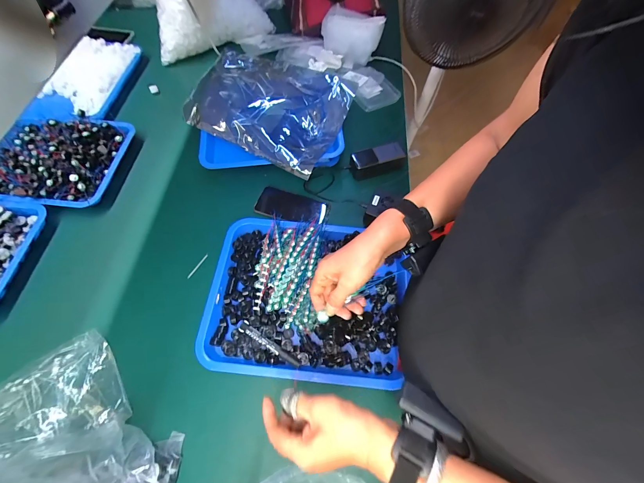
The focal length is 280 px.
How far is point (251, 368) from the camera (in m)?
0.509
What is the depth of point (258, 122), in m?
0.598
